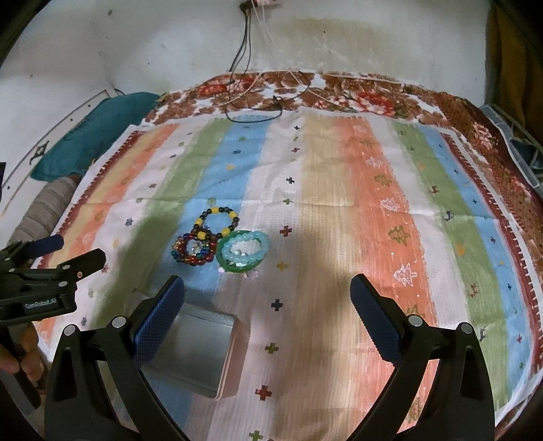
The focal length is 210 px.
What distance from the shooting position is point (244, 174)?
16.23 inches

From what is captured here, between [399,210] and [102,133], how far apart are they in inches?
39.76

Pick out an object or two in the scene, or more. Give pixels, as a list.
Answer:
- open metal tin [193, 353]

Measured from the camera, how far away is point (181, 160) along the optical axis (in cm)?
49.0

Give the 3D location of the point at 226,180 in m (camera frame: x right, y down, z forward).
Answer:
(-0.092, -0.086, 0.419)

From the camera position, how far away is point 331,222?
321 millimetres

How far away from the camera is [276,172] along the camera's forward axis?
403 millimetres

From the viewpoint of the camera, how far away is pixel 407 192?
353 millimetres

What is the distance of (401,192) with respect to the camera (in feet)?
1.160

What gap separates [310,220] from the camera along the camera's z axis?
326 millimetres

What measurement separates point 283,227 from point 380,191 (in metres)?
0.201

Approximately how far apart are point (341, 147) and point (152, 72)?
3.421 ft

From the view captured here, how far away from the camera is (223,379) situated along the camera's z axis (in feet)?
0.482

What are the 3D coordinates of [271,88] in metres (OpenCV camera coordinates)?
(0.004, -0.538, 0.720)

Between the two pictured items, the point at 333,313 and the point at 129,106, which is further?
the point at 129,106

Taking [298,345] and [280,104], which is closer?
[298,345]

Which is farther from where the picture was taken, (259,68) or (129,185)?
(259,68)

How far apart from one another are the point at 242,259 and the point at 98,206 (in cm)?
45.4
